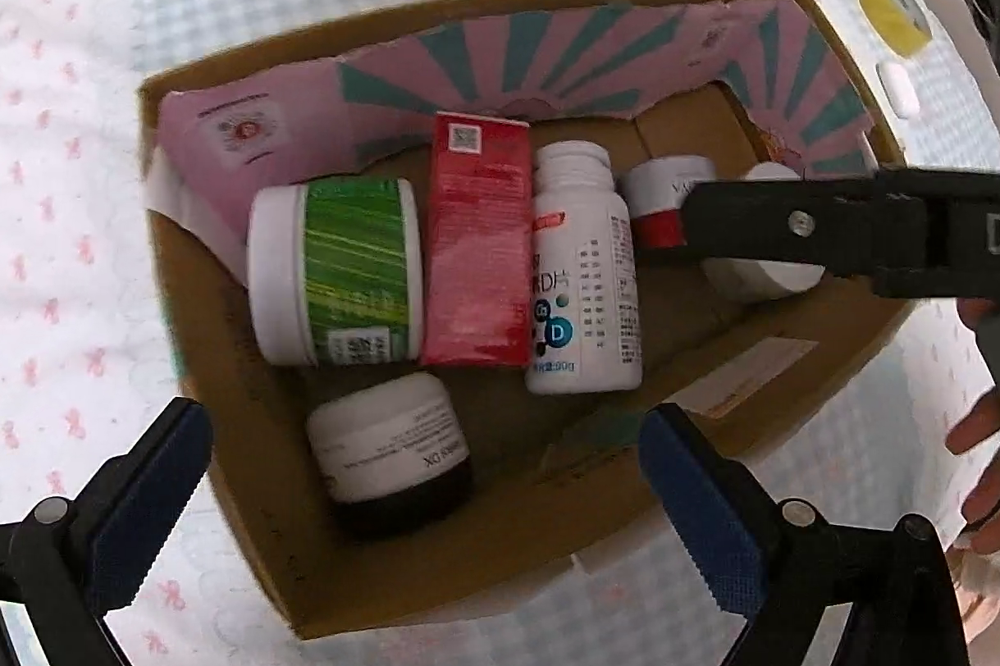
Input: To centre the white lid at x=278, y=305 by trimming the frame, which side should I trim, left or right?
Output: right
Input: If this photo were rotated 180 degrees, which side would the white lid be on, left or right?
Output: right
